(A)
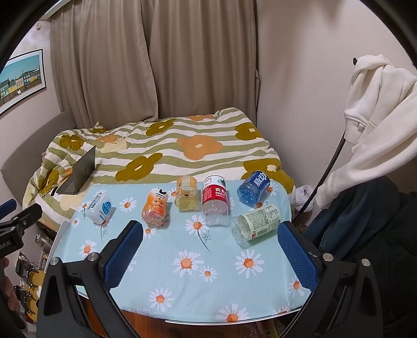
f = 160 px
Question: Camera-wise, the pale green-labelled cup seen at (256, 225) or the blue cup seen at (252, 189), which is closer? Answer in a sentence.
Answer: The nearer to the camera, of the pale green-labelled cup seen at (256, 225) and the blue cup seen at (252, 189), is the pale green-labelled cup.

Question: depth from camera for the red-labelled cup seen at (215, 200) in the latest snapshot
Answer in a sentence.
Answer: Relative to the camera, the red-labelled cup seen at (215, 200) in the latest snapshot sits at a depth of 14.7 inches.

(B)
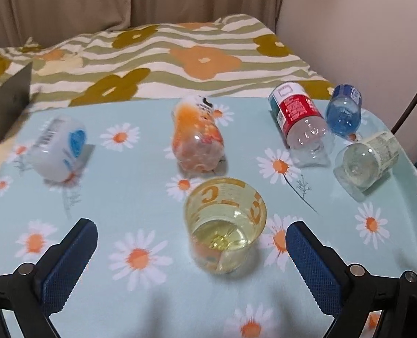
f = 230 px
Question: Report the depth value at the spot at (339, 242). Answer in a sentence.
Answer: The spot at (339, 242) sits 8.9 inches from the camera.

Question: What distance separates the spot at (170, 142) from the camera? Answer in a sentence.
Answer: The distance from the camera to the spot at (170, 142) is 12.2 inches.

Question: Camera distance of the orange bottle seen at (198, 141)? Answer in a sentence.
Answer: The orange bottle seen at (198, 141) lies at roughly 9.5 inches from the camera.

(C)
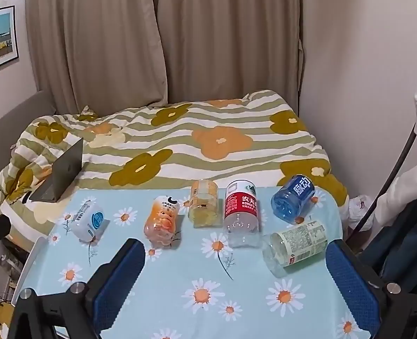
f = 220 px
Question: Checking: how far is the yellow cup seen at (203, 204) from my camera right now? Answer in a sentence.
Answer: The distance between the lens and the yellow cup seen at (203, 204) is 15.8 inches.

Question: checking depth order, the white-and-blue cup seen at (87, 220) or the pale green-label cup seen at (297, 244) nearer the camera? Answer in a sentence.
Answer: Between the pale green-label cup seen at (297, 244) and the white-and-blue cup seen at (87, 220), the nearer to the camera turns out to be the pale green-label cup.

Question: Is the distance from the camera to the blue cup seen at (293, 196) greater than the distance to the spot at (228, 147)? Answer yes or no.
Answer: no

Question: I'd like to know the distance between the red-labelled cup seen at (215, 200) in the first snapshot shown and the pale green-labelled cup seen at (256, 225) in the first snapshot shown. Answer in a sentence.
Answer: Measured in 3D, the distance from the red-labelled cup seen at (215, 200) in the first snapshot shown to the pale green-labelled cup seen at (256, 225) in the first snapshot shown is 4.4 inches.

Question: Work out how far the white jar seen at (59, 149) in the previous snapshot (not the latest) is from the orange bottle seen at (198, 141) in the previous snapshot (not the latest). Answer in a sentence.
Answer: The white jar seen at (59, 149) in the previous snapshot (not the latest) and the orange bottle seen at (198, 141) in the previous snapshot (not the latest) sit about 6.6 inches from each other.

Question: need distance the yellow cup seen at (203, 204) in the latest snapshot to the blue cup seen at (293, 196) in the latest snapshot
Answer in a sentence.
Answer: The vector from the yellow cup seen at (203, 204) in the latest snapshot to the blue cup seen at (293, 196) in the latest snapshot has a length of 6.8 inches.

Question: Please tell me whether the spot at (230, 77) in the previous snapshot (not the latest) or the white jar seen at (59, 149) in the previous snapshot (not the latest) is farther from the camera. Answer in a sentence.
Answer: Between the spot at (230, 77) in the previous snapshot (not the latest) and the white jar seen at (59, 149) in the previous snapshot (not the latest), the object deeper in the scene is the spot at (230, 77) in the previous snapshot (not the latest).

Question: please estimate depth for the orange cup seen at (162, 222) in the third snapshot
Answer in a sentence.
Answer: The camera sees the orange cup seen at (162, 222) in the third snapshot at a depth of 14.9 inches.

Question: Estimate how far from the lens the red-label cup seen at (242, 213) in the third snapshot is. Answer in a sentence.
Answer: The distance between the lens and the red-label cup seen at (242, 213) in the third snapshot is 14.6 inches.

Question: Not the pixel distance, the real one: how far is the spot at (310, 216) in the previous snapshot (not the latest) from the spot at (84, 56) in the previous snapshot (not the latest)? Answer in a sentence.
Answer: The spot at (84, 56) in the previous snapshot (not the latest) lies at a distance from the spot at (310, 216) in the previous snapshot (not the latest) of about 45.3 inches.

